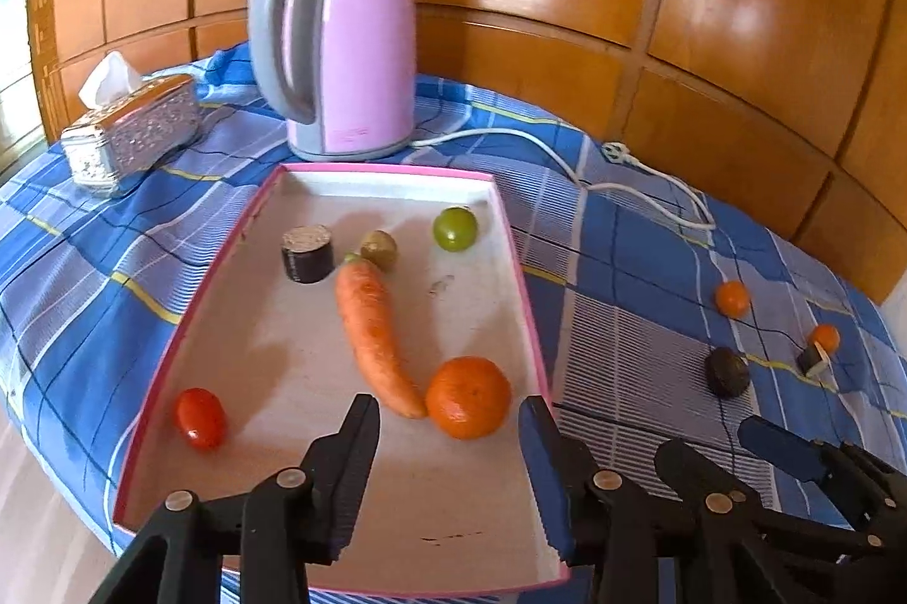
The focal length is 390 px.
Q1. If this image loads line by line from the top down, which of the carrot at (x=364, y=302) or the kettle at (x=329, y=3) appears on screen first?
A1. The kettle

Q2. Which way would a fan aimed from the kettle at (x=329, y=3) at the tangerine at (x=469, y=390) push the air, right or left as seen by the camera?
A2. Right

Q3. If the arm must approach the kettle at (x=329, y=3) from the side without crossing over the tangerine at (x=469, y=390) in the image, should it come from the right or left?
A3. Left

